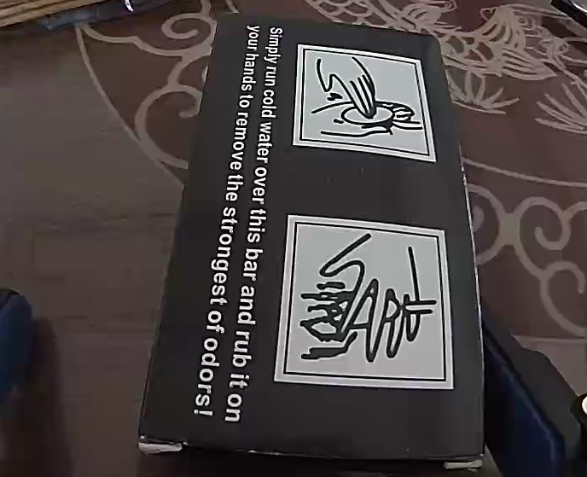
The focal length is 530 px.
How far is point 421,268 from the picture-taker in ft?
0.31

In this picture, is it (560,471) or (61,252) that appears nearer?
(560,471)

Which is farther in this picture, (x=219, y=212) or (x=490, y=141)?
(x=490, y=141)

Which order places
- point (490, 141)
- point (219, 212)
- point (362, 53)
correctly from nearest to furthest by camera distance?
point (219, 212) < point (362, 53) < point (490, 141)

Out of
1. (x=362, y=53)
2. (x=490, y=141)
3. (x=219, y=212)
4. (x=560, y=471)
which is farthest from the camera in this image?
(x=490, y=141)

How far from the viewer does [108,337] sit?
0.12 m

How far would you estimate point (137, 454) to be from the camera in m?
0.11

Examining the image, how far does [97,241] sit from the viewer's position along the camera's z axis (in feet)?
0.42

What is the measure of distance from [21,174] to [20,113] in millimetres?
24

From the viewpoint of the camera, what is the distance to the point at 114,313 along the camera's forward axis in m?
0.12

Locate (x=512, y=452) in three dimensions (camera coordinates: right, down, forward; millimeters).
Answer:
(39, 39, 82)

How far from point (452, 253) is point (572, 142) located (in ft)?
0.31

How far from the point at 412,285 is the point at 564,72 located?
135 millimetres

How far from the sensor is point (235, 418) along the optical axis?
0.258 feet

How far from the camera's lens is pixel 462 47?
0.573 ft

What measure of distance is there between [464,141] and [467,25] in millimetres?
58

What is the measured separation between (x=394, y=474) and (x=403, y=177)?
2.60 inches

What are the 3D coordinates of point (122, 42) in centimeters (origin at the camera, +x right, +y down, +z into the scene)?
(-5.7, -6.6, 16.2)

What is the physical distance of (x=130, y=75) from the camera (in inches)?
6.12

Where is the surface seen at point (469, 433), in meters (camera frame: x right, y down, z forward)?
(0.030, 0.034, 0.081)

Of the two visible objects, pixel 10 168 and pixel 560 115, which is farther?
pixel 560 115

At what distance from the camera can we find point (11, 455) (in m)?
0.10
